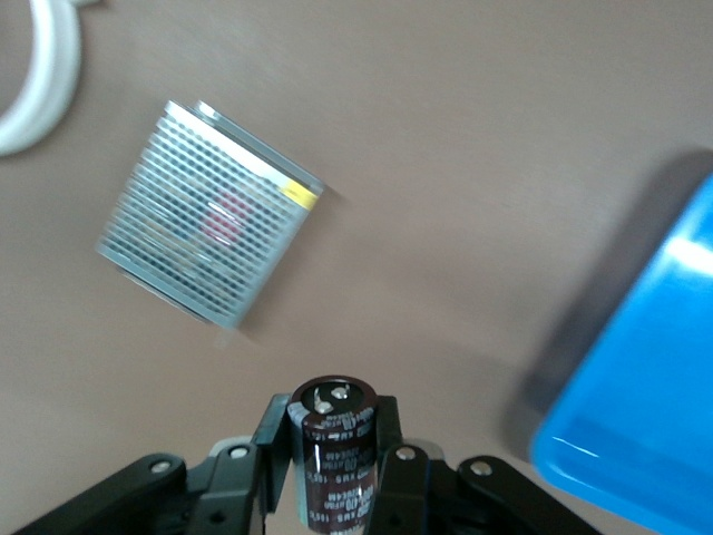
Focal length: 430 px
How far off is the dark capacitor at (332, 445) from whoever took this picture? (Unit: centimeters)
about 13.5 cm
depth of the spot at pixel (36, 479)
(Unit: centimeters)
about 36.5 cm
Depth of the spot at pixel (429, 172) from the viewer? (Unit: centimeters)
about 29.6 cm
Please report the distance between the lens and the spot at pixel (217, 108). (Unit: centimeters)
about 28.9 cm
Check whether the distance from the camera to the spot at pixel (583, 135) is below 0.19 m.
no
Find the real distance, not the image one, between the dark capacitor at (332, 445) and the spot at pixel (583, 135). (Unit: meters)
about 0.265 m
